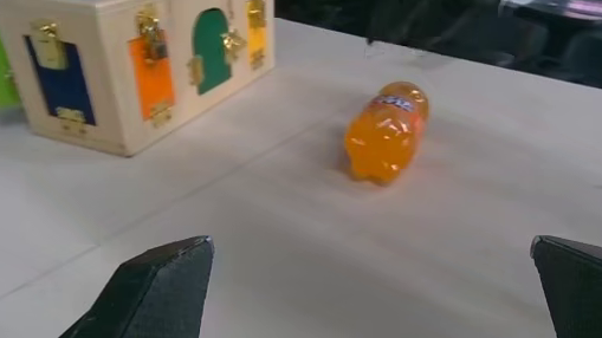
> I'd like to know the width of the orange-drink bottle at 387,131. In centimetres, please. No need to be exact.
Roughly 5 cm.
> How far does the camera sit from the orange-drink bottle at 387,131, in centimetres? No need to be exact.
Roughly 34 cm.
